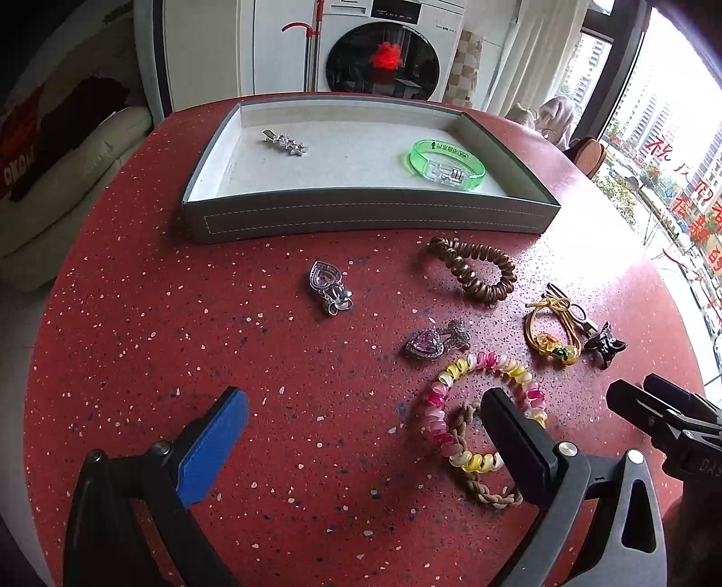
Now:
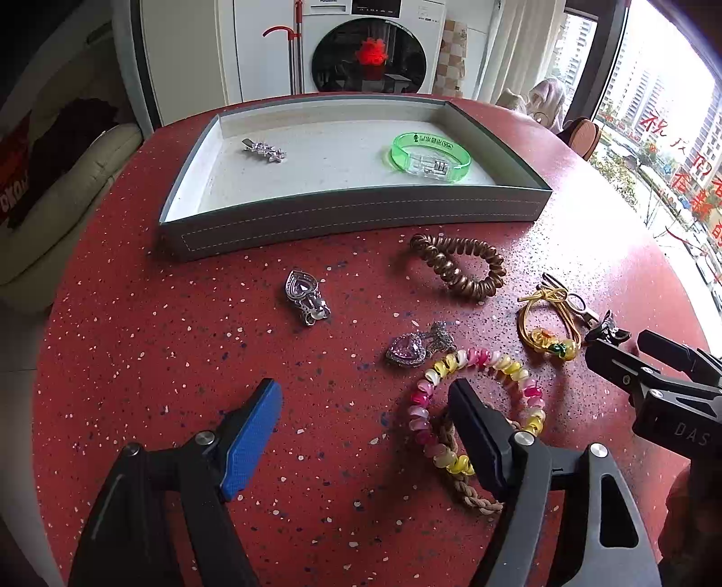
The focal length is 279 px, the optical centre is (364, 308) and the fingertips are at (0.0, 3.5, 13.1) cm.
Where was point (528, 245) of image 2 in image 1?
[535, 256]
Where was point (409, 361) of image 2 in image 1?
[428, 354]
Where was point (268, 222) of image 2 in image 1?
[292, 212]
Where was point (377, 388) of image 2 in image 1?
[396, 379]
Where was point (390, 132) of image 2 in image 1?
[409, 137]
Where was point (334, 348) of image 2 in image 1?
[355, 338]
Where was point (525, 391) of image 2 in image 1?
[529, 393]
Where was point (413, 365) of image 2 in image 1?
[432, 358]
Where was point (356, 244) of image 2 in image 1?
[376, 242]
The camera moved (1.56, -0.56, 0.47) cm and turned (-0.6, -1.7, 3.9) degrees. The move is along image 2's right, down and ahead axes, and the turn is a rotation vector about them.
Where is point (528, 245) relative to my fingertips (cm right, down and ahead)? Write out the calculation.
In image 1: (535, 256)
Lens distortion: too large to triangulate
Depth by eye ≈ 18.9 cm
Right of the camera ≈ 13.0 cm
Down from the camera ≈ -5.0 cm
Offset = (right, down, depth) − fingertips = (13.0, -5.0, 18.9) − (0.0, 3.5, 13.1) = (13.0, -8.5, 5.8) cm
Between the fingers? no
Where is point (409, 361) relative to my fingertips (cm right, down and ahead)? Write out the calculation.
In image 1: (428, 354)
Lens distortion: small
Corrected for the turn = (428, 354) rotated by (0.6, 1.7, -3.9) degrees = (440, 347)
Disparity in x = 440 − 409 = 31 px
Pixels from centre = 440 − 364 = 76 px
Depth = (focal length × move right − pixels from centre × move ahead) ÷ disparity = (279 × 1.56 − 76 × 0.47) ÷ 31 = (435.24 − 35.72) ÷ 31 = 399.52 ÷ 31 = 12.9 cm
Right of the camera = (x − centre x) × depth ÷ focal length = (409 − 364) × 12.9 ÷ 279 = 2.1 cm
Down from the camera = (y − centre y) × depth ÷ focal length = (361 − 308) × 12.9 ÷ 279 = 2.5 cm
Offset = (right, down, depth) − fingertips = (2.1, 2.5, 12.9) − (0.0, 3.5, 13.1) = (2.1, -1.0, -0.2) cm
Between the fingers? maybe
